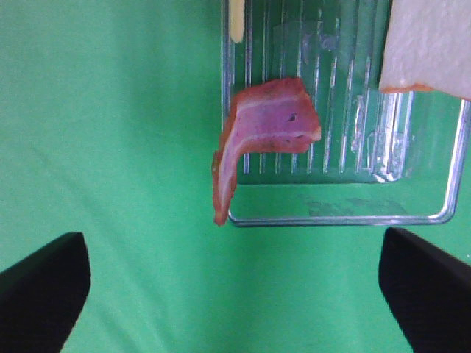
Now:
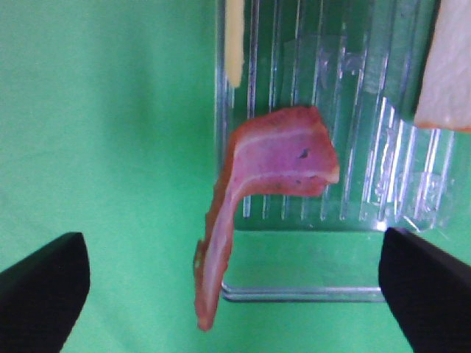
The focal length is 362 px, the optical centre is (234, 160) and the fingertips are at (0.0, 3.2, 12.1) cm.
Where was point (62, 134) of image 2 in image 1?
[94, 106]
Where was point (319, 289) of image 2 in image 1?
[306, 218]
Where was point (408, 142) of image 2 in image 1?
[376, 106]
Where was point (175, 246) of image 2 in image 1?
[188, 199]
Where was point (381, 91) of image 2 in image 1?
[351, 65]
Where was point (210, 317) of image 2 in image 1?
[223, 214]
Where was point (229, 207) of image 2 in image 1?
[233, 152]
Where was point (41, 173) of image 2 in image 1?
[77, 139]
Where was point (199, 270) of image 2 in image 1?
[216, 172]
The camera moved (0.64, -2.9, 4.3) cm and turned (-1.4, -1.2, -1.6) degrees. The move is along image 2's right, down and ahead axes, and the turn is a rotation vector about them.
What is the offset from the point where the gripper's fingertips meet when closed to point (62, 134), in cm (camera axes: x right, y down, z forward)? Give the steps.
Match in image 1: (94, 106)
Lens distortion: small
With the camera's turn undone = (94, 106) rotated by (1.4, 1.2, 1.6) degrees = (104, 94)
Shift in x = 104 - 62 = 42 px
Pixels from centre = 104 - 234 = -130 px
Depth = (focal length * move right - pixels from centre * move ahead) / shift = (362 * 0.64 - (-130) * 4.3) / 42 = (231.68 - (-559)) / 42 = 790.68 / 42 = 18.8 cm
Right of the camera = (x - centre x) * depth / focal length = (62 - 234) * 18.8 / 362 = -8.9 cm
Down from the camera = (y - centre y) * depth / focal length = (134 - 160) * 18.8 / 362 = -1.4 cm
Offset = (right, down, depth) - fingertips = (-8.9, -1.4, 18.8) - (0.0, 3.2, 12.1) = (-8.9, -4.6, 6.7) cm
Between the fingers? no
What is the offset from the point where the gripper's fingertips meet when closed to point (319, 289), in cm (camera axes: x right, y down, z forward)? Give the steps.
Match in image 1: (306, 218)
Lens distortion: small
With the camera's turn undone = (306, 218) rotated by (1.4, 1.2, 1.6) degrees = (312, 211)
Shift in y = 211 - 289 = -78 px
Pixels from centre = 211 - 160 = 51 px
Depth = (focal length * move down - pixels from centre * move ahead) / shift = (362 * (-2.9) - 51 * 4.3) / (-78) = (-1049.8 - 219.3) / (-78) = -1269.1 / (-78) = 16.3 cm
Right of the camera = (x - centre x) * depth / focal length = (319 - 234) * 16.3 / 362 = 3.8 cm
Down from the camera = (y - centre y) * depth / focal length = (289 - 160) * 16.3 / 362 = 5.8 cm
Offset = (right, down, depth) - fingertips = (3.8, 5.8, 16.3) - (0.0, 3.2, 12.1) = (3.8, 2.6, 4.2) cm
Between the fingers? no
